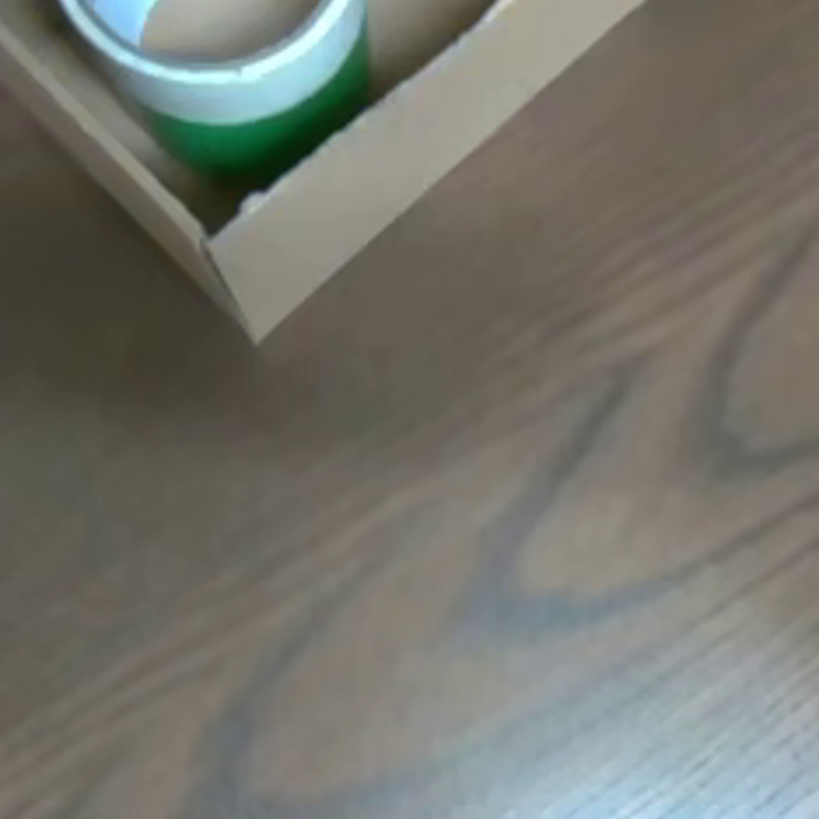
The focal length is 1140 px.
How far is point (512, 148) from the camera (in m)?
0.406
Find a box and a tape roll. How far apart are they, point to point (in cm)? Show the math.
Box: at (477, 36), depth ≈ 31.5 cm
Tape roll: at (243, 113), depth ≈ 33.7 cm
Offset across the image ≈ 7.2 cm
Depth offset = 33.7 - 31.5 = 2.2 cm
Distance = √(offset across the image² + depth offset²) = √(7.2² + 2.2²) = 7.5 cm
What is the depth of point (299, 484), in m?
0.387
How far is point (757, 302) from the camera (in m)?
0.407
